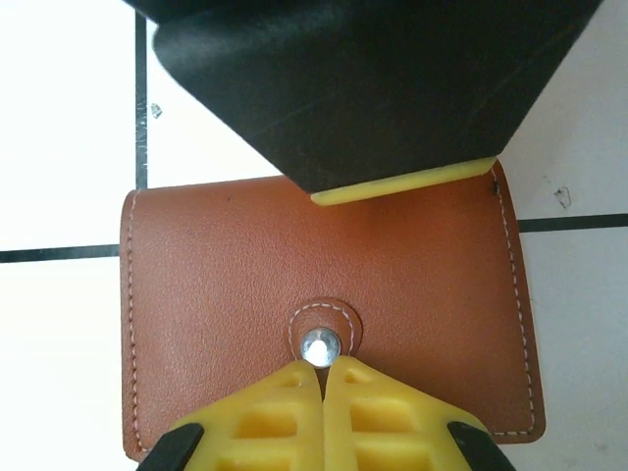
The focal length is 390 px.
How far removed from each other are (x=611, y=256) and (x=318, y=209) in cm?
8.8

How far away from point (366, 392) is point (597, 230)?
0.091m

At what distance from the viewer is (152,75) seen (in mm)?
128

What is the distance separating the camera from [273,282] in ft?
0.342

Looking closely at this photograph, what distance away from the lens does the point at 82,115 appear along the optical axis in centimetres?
12.9

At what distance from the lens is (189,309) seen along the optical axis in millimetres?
105

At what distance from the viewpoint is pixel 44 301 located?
124 millimetres

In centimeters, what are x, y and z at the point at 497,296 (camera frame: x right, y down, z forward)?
(4.7, 1.5, 9.9)

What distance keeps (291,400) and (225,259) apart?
0.048 meters

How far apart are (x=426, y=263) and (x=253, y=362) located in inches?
2.06

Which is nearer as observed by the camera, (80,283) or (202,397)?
(202,397)

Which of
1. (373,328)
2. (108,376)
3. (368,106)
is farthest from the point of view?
(108,376)

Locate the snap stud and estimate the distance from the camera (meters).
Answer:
[321,345], 0.098 meters

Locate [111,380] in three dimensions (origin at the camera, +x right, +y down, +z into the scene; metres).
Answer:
(-0.063, 0.044, 0.120)

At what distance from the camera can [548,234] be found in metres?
0.115

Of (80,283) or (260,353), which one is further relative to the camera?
(80,283)

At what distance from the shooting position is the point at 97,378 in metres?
0.121

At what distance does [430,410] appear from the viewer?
2.60 inches
